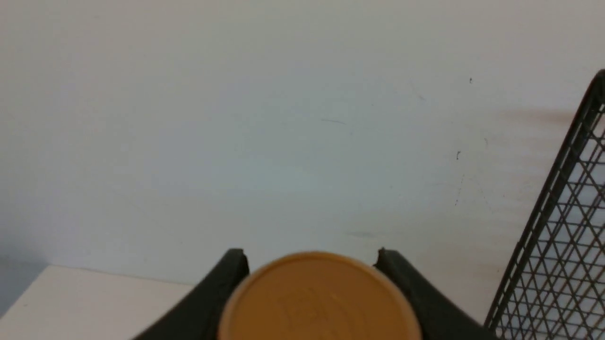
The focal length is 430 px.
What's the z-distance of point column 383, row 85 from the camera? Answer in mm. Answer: Approximately 261 millimetres.
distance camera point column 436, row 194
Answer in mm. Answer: Its depth is about 299 millimetres.
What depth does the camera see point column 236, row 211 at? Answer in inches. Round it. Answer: Point column 236, row 211 sits about 14 inches away.
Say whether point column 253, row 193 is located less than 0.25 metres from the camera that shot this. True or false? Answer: false
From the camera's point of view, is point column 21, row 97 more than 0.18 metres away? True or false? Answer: true
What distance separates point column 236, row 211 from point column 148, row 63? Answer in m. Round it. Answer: 0.13 metres
